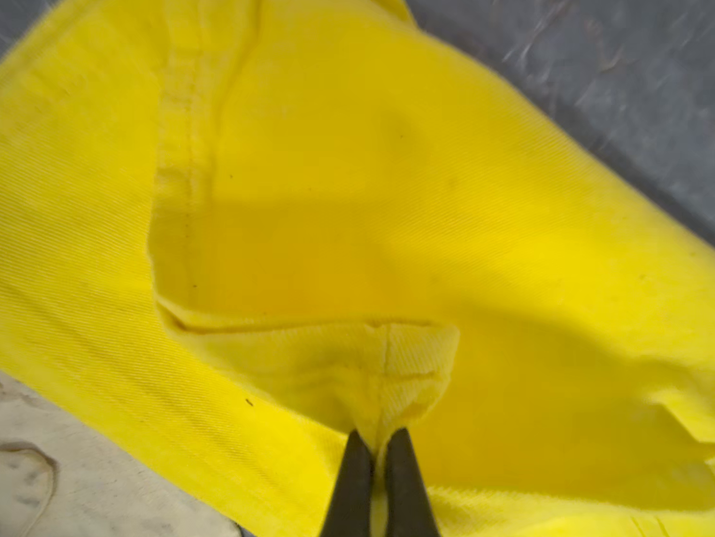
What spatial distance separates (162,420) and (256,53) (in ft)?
0.532

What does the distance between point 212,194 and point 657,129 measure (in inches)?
7.64

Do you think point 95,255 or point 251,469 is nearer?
point 95,255

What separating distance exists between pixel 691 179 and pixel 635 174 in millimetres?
29

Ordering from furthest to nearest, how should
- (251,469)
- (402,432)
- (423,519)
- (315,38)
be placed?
(251,469)
(315,38)
(402,432)
(423,519)

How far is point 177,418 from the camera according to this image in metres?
0.165

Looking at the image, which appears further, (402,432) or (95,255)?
(95,255)

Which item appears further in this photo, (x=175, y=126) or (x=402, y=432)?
(x=175, y=126)

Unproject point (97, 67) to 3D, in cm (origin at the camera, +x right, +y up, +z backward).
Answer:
(-9.4, 6.8, -12.0)

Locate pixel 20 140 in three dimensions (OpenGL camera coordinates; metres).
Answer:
(-0.125, 0.045, -0.124)

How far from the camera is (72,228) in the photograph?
13.2 centimetres

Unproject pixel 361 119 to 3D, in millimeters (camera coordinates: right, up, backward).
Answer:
(2, 55, -128)

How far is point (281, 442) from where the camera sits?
178mm

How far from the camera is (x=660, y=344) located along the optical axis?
159 mm

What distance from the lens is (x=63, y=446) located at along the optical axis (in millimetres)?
171

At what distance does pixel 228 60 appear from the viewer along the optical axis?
0.118 m

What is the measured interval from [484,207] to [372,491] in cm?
11.1

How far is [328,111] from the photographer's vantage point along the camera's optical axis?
126 mm

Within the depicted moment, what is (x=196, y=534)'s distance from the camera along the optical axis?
19.6 centimetres

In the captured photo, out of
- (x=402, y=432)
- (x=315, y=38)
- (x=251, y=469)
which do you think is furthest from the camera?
(x=251, y=469)

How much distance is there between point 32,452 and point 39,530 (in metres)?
0.055

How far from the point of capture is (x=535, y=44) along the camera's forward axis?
128mm

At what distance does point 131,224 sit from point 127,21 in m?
0.068
